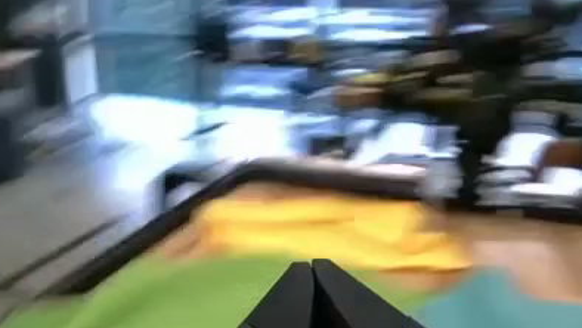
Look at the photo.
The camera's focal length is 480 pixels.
At what distance from the camera does pixel (12,11) appear? Report lengths in feet. No need to be exact. Return JSON. Answer: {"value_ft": 11}
Say the depth of pixel (231,37). Report lengths in feet. No need to be exact. Return JSON. Answer: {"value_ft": 11}
I'd like the distance from the camera to pixel (491,235). Report lengths in feet. No need to be exact. Return JSON. Answer: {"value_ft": 2}
Give me the range from the camera to pixel (180,19). Report lengths in feet. No need to be exact. Return JSON. Answer: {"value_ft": 12}
